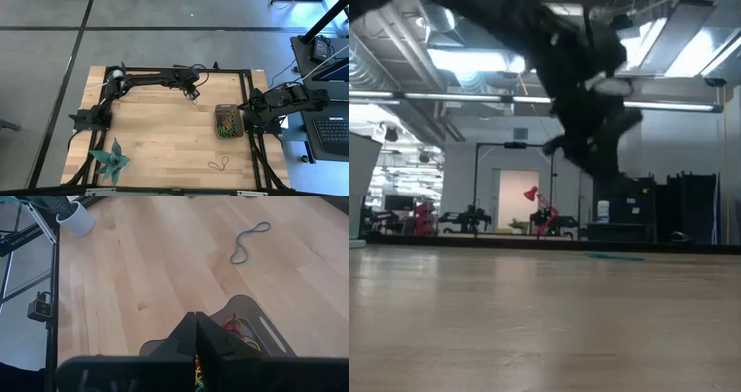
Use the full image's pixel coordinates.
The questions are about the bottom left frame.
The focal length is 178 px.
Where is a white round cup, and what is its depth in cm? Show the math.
Pixel: (76, 220)
Opposite edges: (66, 229), (86, 210)
Size in pixels = √((86 − 66)² + (229 − 210)²) = 28 px
True size ≈ 9.6 cm
Distance = focal length × true size ÷ size in pixels = 178 × 9.6 ÷ 28 = 61.0 cm
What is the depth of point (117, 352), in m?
0.380
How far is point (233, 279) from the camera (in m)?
0.370
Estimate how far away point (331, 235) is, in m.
0.345
